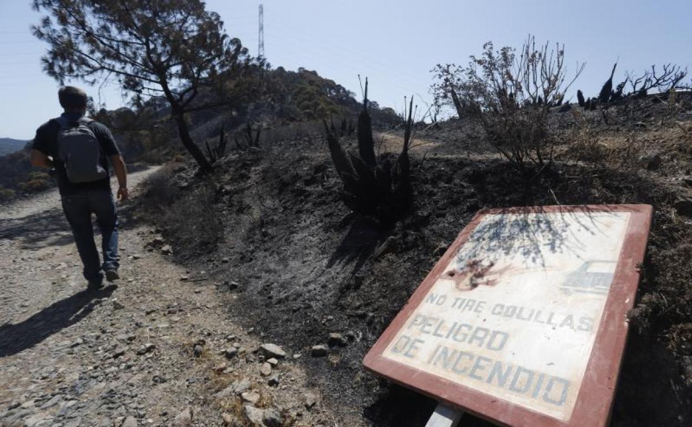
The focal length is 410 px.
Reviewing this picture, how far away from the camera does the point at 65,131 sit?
316 cm

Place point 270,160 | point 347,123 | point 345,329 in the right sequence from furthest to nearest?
1. point 347,123
2. point 270,160
3. point 345,329

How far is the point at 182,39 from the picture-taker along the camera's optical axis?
8664 mm

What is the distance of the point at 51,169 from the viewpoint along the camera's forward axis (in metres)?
3.26

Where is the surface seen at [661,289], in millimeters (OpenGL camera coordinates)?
(1458, -350, -1889)

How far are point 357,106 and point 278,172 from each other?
2938cm

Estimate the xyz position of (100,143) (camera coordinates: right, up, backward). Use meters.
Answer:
(-2.02, 0.57, -3.36)

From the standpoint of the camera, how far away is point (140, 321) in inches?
117

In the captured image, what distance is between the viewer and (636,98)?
643cm

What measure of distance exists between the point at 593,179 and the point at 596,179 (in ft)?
0.12

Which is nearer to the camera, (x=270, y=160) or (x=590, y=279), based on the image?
(x=590, y=279)

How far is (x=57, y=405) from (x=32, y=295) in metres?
1.91

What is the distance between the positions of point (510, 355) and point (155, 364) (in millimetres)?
1995

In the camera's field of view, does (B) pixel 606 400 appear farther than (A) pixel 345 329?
No

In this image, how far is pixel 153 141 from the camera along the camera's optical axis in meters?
10.5

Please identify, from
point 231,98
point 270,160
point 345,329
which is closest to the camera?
point 345,329

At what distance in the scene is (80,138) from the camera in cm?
315

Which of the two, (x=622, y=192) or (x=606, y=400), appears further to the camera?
(x=622, y=192)

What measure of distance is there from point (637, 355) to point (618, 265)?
386mm

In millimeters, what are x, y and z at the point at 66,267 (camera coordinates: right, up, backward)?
(-2946, -570, -4309)

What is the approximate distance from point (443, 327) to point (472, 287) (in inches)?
12.2

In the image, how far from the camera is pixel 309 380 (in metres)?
2.26

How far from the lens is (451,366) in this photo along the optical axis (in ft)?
5.55
